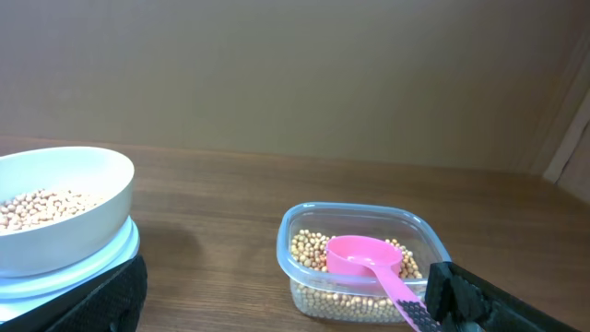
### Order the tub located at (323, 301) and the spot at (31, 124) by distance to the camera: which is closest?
The tub located at (323, 301)

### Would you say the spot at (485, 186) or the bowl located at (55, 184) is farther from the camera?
The spot at (485, 186)

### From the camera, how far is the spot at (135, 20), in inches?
20.9 inches

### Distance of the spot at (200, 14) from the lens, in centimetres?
52.4 centimetres

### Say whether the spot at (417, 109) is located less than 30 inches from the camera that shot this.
Yes

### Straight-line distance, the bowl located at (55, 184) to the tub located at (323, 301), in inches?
13.3 inches

